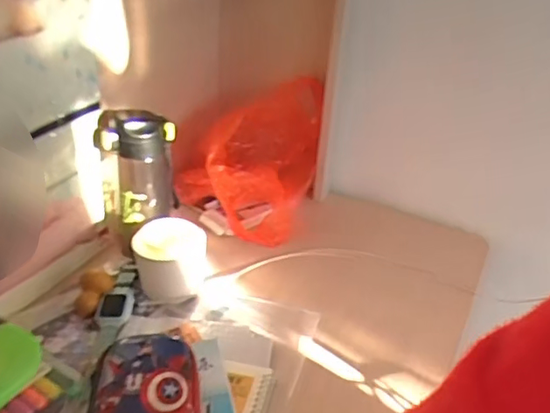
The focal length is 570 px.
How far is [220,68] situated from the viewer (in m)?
1.117

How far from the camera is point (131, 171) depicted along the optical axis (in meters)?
0.840

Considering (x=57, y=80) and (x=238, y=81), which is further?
(x=238, y=81)

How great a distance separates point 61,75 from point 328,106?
373 mm

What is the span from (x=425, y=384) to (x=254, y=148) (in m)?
0.516

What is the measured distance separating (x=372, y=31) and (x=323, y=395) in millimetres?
410

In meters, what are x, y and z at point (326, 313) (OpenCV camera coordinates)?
(0.071, 0.147, 0.785)

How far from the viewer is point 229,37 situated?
3.219 ft

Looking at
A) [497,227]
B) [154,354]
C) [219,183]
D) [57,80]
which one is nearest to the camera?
[154,354]

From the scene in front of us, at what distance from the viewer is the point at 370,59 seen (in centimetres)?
65.9

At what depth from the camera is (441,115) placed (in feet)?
2.617

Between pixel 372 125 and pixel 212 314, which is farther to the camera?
pixel 372 125

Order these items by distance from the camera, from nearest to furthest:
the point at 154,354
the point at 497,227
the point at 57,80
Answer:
the point at 154,354 < the point at 57,80 < the point at 497,227

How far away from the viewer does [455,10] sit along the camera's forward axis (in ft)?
1.547

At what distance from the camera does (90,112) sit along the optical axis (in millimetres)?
776

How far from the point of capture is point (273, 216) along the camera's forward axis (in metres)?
0.883

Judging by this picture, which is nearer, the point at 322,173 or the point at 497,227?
the point at 497,227

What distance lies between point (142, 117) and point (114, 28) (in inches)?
5.50

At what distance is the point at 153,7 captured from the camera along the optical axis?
997mm

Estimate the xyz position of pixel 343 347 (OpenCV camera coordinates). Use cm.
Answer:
(8.8, 18.2, 73.5)

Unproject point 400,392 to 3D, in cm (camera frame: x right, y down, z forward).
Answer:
(14.9, 22.1, 67.6)

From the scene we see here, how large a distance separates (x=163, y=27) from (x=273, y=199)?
0.404 m

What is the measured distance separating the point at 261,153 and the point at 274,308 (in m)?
0.346
